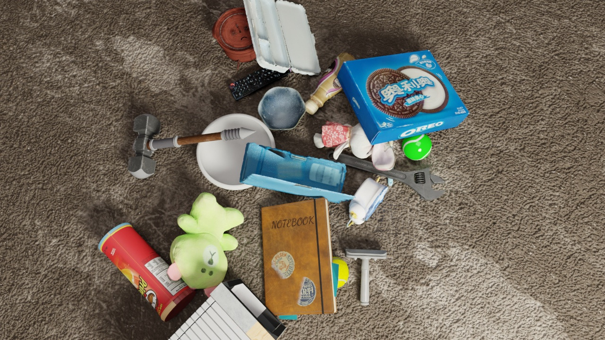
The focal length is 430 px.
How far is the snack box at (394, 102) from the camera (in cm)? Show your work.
Endpoints: (337, 75), (467, 114)
Actual span ≈ 30.4 cm
Apparent span = sqrt((467 - 337)^2 + (114 - 75)^2) = 136 px
Depth = focal length * actual span / apparent span = 430 * 30.4 / 136 = 96.1 cm
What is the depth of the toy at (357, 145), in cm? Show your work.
Endpoints: (313, 137), (395, 158)
Actual span ≈ 18.9 cm
Apparent span = sqrt((395 - 313)^2 + (158 - 137)^2) = 85 px
Depth = focal length * actual span / apparent span = 430 * 18.9 / 85 = 95.6 cm
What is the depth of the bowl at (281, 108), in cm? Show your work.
Endpoints: (257, 109), (305, 109)
Actual span ≈ 11.2 cm
Apparent span = 305 - 257 = 48 px
Depth = focal length * actual span / apparent span = 430 * 11.2 / 48 = 100.3 cm
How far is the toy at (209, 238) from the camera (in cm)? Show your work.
Endpoints: (210, 193), (174, 280)
Actual span ≈ 20.1 cm
Apparent span = sqrt((210 - 174)^2 + (280 - 193)^2) = 94 px
Depth = focal length * actual span / apparent span = 430 * 20.1 / 94 = 91.9 cm
